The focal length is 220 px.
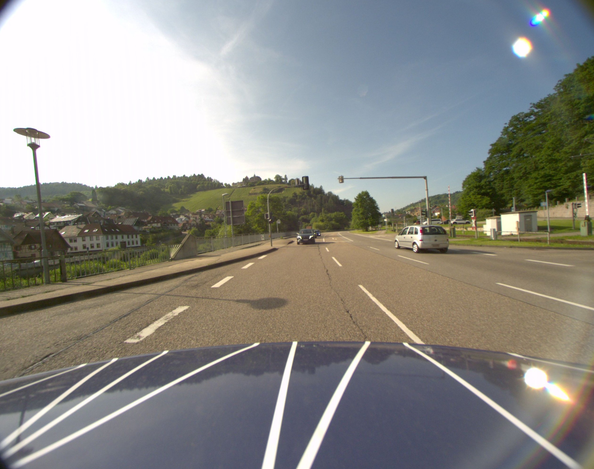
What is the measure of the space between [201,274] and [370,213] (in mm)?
74873

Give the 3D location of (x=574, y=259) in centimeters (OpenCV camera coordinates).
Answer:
(1139, 101, 895)

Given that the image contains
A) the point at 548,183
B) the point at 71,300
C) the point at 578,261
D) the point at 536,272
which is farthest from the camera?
the point at 548,183

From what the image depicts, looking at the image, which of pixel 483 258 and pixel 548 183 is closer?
pixel 483 258

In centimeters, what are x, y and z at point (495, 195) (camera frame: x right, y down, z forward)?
(7055, -1393, 7728)

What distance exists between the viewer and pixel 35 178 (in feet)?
22.7

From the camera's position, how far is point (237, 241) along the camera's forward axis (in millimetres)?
21348

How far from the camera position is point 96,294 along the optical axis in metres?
5.88

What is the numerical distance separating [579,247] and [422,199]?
47.3ft

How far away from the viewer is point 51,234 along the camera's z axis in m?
64.9

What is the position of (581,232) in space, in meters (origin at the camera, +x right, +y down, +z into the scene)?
(24.82, -0.20, 19.02)

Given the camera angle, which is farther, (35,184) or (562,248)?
(562,248)

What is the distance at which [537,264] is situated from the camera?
810cm

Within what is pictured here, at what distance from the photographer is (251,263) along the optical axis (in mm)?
11271

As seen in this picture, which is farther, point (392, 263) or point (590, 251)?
point (590, 251)

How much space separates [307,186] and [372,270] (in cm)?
1451

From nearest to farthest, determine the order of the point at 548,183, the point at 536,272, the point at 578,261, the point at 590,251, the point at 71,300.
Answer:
the point at 71,300, the point at 536,272, the point at 578,261, the point at 590,251, the point at 548,183

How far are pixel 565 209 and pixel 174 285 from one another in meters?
69.2

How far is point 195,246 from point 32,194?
7762 millimetres

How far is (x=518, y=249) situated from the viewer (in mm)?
12624

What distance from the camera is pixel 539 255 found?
1008 centimetres

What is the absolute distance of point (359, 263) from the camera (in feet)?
30.8

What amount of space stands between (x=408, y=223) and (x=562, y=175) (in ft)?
119
